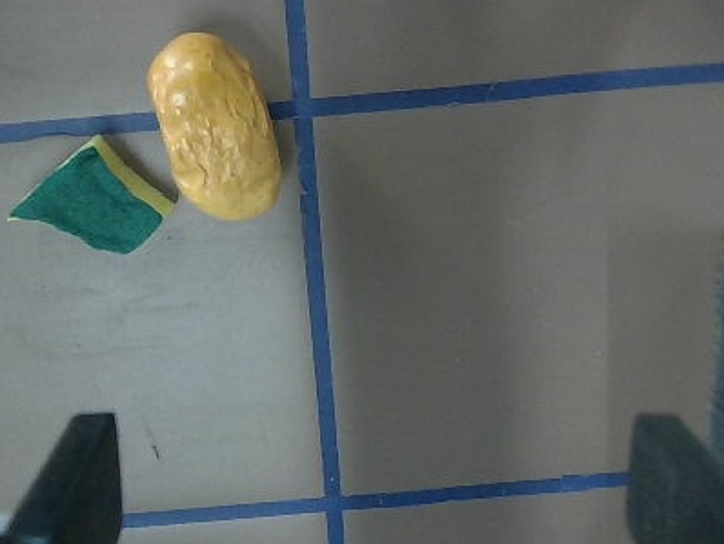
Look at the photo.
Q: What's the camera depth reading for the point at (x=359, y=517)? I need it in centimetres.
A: Estimated at 49.0 cm.
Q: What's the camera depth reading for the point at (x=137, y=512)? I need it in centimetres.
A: Estimated at 47.8 cm.
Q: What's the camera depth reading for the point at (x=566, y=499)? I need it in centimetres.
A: Estimated at 49.8 cm.
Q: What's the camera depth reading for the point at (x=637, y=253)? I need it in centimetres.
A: Estimated at 47.0 cm.
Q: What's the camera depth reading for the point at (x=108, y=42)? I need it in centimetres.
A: Estimated at 41.8 cm.
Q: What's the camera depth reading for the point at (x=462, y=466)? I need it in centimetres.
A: Estimated at 48.9 cm.
